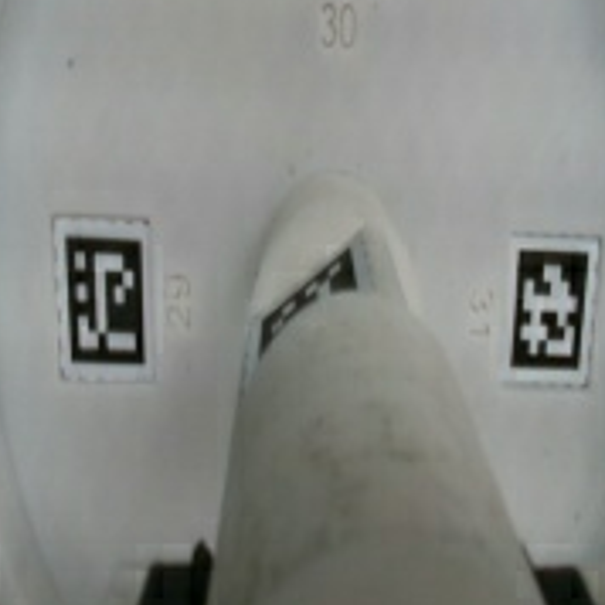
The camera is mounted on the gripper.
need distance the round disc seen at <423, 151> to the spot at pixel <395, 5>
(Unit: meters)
0.023 m
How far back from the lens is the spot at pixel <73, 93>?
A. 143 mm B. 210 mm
A
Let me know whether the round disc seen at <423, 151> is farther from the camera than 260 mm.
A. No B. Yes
A
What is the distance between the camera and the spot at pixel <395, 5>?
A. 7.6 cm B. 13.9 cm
B
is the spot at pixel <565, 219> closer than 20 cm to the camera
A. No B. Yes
B
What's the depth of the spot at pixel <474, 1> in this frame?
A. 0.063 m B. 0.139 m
B
